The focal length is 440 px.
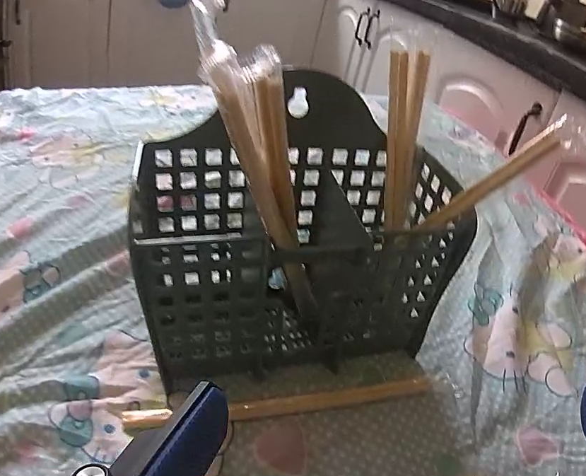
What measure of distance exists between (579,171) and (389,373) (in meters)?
0.496

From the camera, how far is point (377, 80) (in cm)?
118.1

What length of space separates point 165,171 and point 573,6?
1.235 m

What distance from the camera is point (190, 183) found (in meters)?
0.253

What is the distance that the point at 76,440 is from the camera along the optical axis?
205 millimetres

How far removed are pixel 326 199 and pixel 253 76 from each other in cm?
13.2

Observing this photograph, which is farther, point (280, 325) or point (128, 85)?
point (128, 85)

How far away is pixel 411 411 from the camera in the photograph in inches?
9.66

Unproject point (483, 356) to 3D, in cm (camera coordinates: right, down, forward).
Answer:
(13.5, 8.6, 28.4)

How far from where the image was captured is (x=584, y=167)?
53.6cm

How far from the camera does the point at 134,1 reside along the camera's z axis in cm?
134.9

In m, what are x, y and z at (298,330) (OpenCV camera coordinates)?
(0.002, 0.054, 0.251)

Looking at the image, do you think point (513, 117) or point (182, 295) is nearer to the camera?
point (182, 295)

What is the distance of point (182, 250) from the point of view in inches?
7.48

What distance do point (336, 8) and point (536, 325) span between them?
1.464 metres

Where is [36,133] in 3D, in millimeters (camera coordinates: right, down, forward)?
(-333, -133, 473)

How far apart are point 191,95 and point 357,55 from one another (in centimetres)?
85.4

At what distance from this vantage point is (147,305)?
8.02 inches

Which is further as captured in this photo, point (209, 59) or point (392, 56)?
point (392, 56)

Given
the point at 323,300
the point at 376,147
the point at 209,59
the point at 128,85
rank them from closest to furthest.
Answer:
the point at 209,59 < the point at 323,300 < the point at 376,147 < the point at 128,85

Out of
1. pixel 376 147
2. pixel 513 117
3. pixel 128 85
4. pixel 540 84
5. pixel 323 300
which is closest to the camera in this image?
pixel 323 300

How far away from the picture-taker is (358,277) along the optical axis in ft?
0.748

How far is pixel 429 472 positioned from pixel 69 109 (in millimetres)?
594
